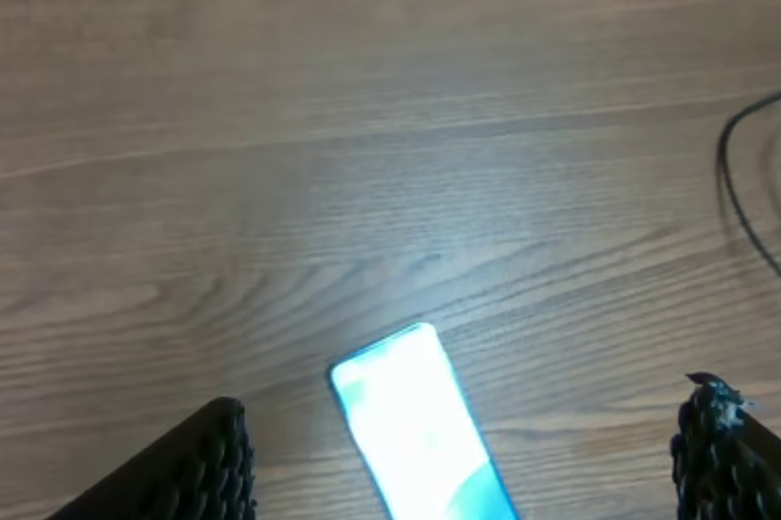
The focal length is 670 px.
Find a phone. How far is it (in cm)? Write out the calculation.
Pixel: (416, 434)
Edge pixels: (375, 478), (478, 432)
Size in pixels = √((478 - 375)² + (478 - 432)²) = 113 px
True size ≈ 7.3 cm
Depth = focal length · true size / size in pixels = 670 · 7.3 / 113 = 43.3 cm
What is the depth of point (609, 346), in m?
0.480
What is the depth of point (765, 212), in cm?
52.5
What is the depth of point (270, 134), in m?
0.472
